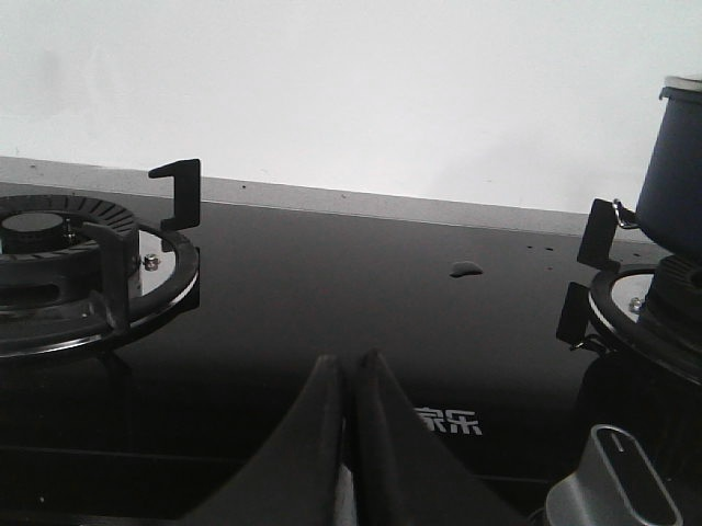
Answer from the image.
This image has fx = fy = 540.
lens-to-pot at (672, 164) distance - 29.6 centimeters.
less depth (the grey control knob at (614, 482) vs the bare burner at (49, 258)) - The grey control knob.
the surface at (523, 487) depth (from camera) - 21.2 centimeters.
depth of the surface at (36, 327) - 26.4 centimeters.
